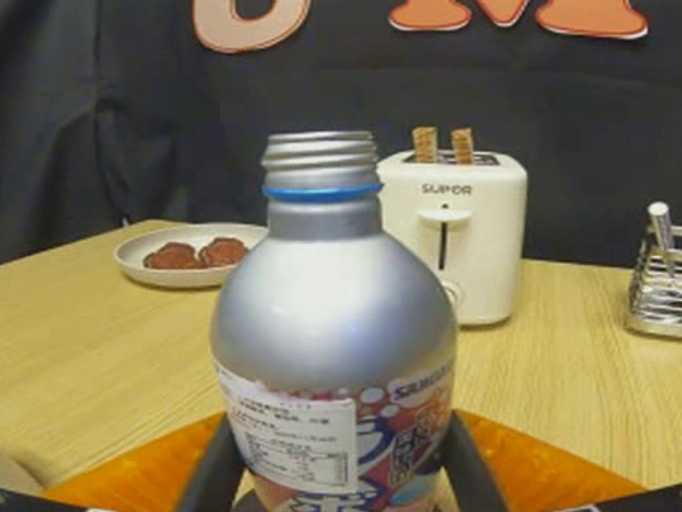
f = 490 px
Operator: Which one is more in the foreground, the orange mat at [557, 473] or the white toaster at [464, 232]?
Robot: Looks like the orange mat.
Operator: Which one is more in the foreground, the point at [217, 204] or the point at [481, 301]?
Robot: Looks like the point at [481, 301].
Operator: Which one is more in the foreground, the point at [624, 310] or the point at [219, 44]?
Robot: Looks like the point at [624, 310].
